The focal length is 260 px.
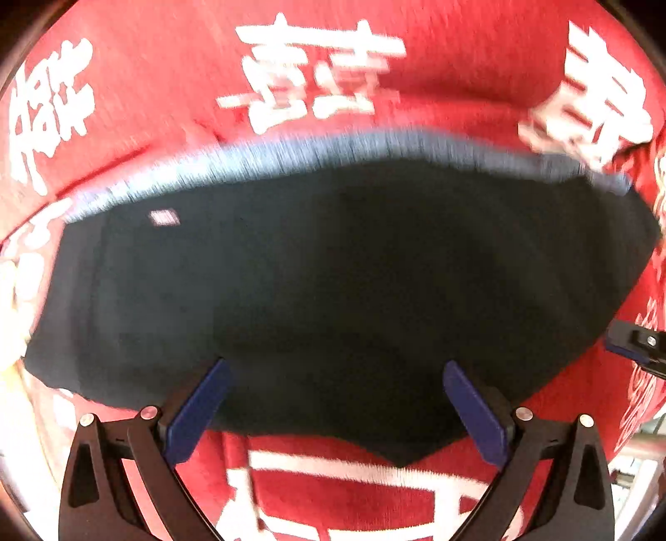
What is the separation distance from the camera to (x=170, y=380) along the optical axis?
0.12 m

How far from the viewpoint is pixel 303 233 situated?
14.8 centimetres

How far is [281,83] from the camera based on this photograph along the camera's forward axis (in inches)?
7.00

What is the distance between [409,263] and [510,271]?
0.08 m

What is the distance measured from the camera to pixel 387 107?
0.645 ft

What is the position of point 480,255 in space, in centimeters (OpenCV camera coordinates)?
(9.7, -1.9, 15.1)

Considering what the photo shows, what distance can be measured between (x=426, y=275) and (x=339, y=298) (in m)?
0.05

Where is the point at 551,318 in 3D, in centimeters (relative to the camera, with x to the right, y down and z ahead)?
(15.7, 2.5, 13.7)

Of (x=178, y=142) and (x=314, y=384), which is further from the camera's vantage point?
(x=178, y=142)

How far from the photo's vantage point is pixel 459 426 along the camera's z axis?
0.380ft

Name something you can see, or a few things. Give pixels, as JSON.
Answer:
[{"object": "red cloth", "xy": [167, 83]}]

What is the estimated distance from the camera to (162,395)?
0.11 meters

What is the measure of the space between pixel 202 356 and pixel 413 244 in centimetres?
14.1

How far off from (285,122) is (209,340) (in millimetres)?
193

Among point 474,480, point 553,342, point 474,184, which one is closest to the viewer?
point 474,480

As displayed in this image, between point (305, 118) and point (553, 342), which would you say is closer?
point (553, 342)

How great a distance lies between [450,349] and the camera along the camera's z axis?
13.2cm

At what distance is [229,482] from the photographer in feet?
0.35
